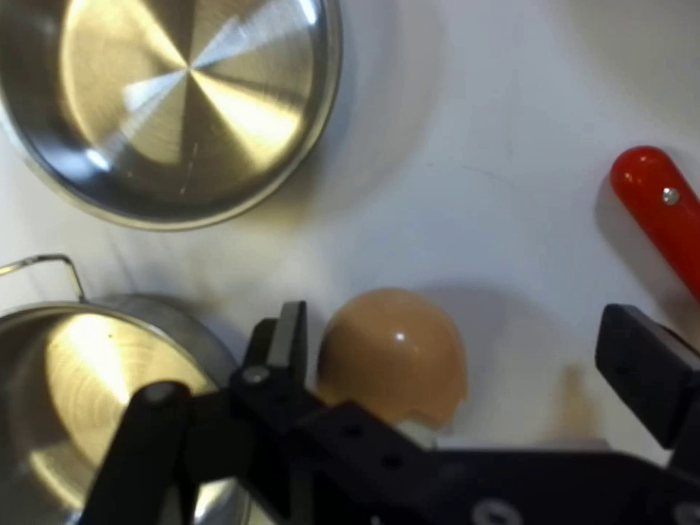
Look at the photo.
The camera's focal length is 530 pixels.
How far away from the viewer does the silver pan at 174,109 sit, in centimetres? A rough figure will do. 17
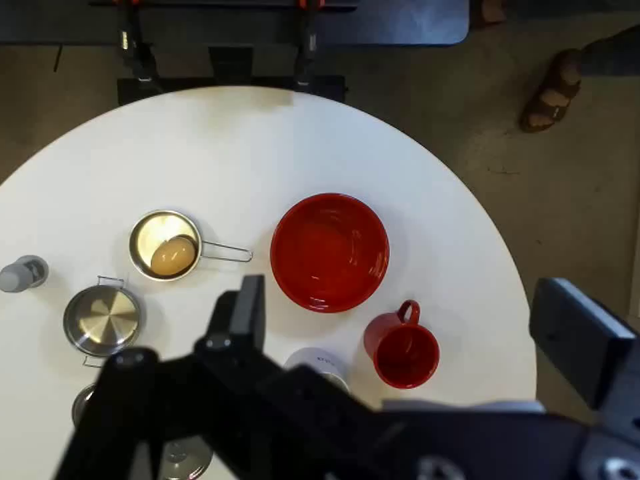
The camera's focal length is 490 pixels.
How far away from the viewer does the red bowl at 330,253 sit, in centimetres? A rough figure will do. 68
